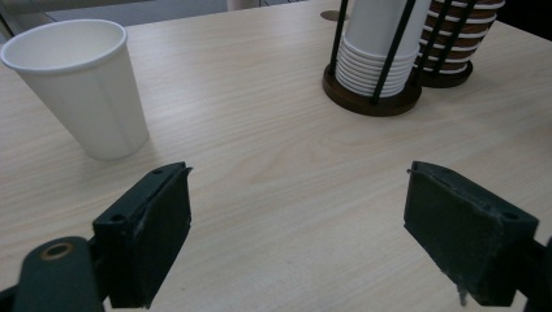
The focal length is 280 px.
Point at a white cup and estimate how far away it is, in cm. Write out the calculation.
Position in the image: (80, 85)
Edges: (53, 113), (127, 45)
Size in the image = √((127 − 53)² + (113 − 45)²) = 100 px
Actual size ≈ 7.0 cm
Depth = focal length × actual size / size in the image = 280 × 7.0 / 100 = 19.6 cm
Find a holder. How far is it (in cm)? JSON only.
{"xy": [376, 105], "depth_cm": 28.1}
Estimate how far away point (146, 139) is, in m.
0.251
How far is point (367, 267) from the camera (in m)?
0.180
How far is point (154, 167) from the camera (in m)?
0.231
